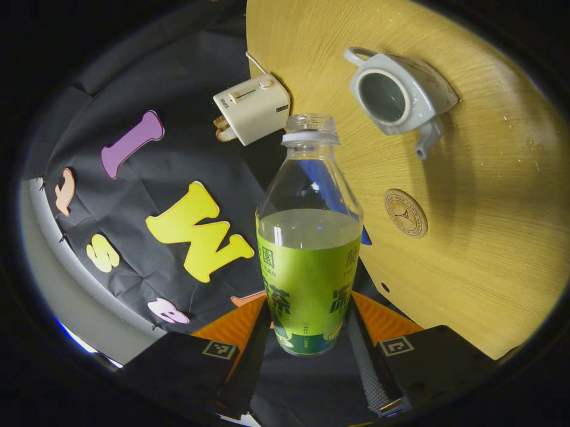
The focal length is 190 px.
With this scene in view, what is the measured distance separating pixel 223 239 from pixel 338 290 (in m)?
0.549

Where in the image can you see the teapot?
[401, 98]

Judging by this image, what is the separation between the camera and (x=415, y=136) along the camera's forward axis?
0.153 m

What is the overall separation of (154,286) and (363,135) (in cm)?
94.8

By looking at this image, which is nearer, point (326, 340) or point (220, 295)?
point (326, 340)

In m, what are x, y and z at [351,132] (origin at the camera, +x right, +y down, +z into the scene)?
(0.103, -0.148, 0.264)

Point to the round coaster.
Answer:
[407, 213]

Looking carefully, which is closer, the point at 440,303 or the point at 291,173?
the point at 291,173

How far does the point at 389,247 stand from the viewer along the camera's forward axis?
0.396m

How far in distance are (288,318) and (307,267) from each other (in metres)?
0.047

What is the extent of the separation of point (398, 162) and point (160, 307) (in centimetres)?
109.1

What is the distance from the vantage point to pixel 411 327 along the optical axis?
0.222ft

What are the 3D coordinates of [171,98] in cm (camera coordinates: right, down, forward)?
(-42.5, -46.7, 46.9)

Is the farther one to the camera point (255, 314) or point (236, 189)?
point (236, 189)

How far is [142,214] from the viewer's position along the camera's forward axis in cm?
55.3

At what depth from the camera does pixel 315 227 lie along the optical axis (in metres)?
0.081

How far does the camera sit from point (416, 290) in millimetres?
362

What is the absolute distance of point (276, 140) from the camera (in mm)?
535

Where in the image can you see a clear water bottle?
(309, 249)

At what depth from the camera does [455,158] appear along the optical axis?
11.8cm
